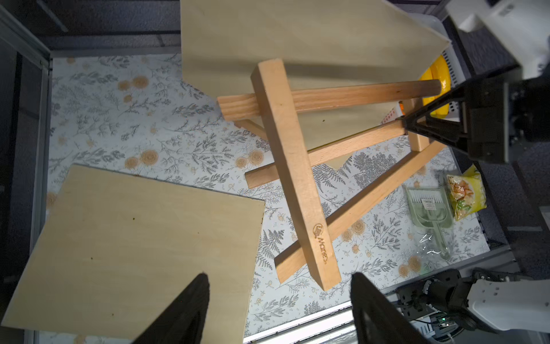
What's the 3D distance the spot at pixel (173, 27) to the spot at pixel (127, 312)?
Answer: roughly 65.7 cm
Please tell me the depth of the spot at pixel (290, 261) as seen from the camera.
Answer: roughly 19.1 cm
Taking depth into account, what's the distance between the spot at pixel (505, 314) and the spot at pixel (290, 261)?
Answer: roughly 40.7 cm
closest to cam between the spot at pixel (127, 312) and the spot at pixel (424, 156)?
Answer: the spot at pixel (424, 156)
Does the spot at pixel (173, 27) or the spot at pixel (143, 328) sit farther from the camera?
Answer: the spot at pixel (173, 27)
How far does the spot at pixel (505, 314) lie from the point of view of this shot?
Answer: roughly 31.7 cm
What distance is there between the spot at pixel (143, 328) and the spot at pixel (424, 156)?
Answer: roughly 57.7 cm
